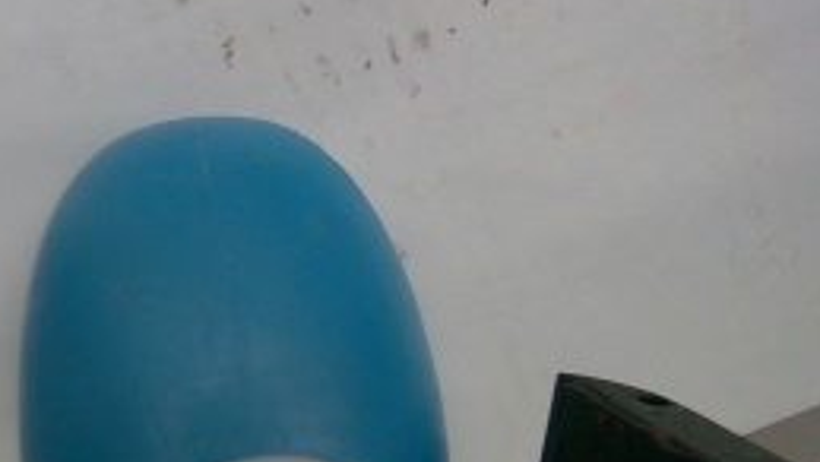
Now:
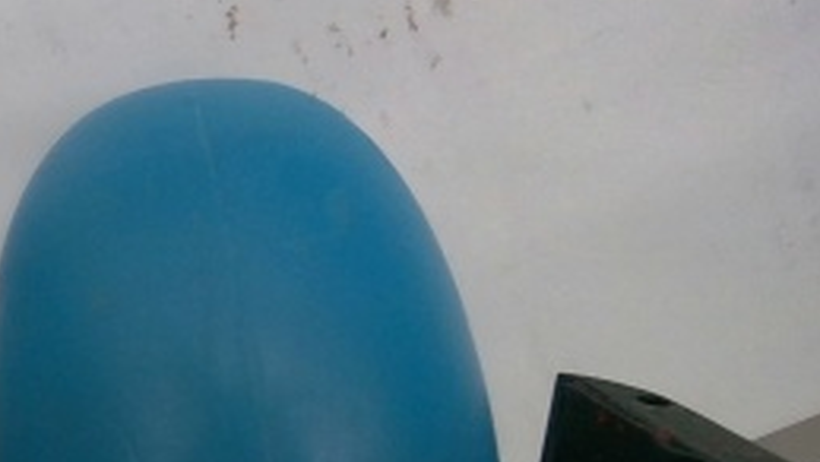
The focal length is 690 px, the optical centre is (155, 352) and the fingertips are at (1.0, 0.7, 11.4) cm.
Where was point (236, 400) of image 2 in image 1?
[231, 373]
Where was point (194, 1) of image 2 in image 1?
[193, 32]
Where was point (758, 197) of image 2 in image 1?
[714, 220]
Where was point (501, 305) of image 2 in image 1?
[478, 316]
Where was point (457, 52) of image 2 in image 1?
[435, 82]
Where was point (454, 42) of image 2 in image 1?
[432, 73]
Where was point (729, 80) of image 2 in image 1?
[687, 112]
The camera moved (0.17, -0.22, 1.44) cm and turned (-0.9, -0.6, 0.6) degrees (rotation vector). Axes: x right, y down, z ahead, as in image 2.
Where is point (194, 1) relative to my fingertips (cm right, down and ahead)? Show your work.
Same point in image 1: (193, 32)
Lens distortion: small
Without the rotation = (193, 32) rotated by (0.9, 0.6, -0.6) degrees = (197, 18)
Parallax in y = 18 − 1 = 17 px
Pixels from centre = 18 − 352 = -334 px
Depth = (focal length × move down − pixels from centre × move ahead) / parallax = (690 × (-0.22) − (-334) × 1.44) / 17 = (-151.8 − (-480.96)) / 17 = 329.16 / 17 = 19.4 cm
Right of the camera = (x − centre x) × depth / focal length = (194 − 155) × 19.4 / 690 = 1.1 cm
Down from the camera = (y − centre y) × depth / focal length = (1 − 352) × 19.4 / 690 = -9.9 cm
Offset = (right, down, depth) − fingertips = (1.1, -9.9, 19.4) − (1.0, 0.7, 11.4) = (0.1, -10.6, 8.0) cm
Is that point where the fingertips would close? no
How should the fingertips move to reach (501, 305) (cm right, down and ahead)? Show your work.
Same point in image 1: (478, 316)
Lens distortion: small, but the shift is too small to rely on once the turn is undone
Estimated depth ≈ 23.5 cm
Right of the camera = (x − centre x) × depth / focal length = (501 − 155) × 23.5 / 690 = 11.8 cm
Down from the camera = (y − centre y) × depth / focal length = (305 − 352) × 23.5 / 690 = -1.6 cm
Offset = (right, down, depth) − fingertips = (11.8, -1.6, 23.5) − (1.0, 0.7, 11.4) = (10.8, -2.3, 12.1) cm
Is that point where the fingertips would close? no
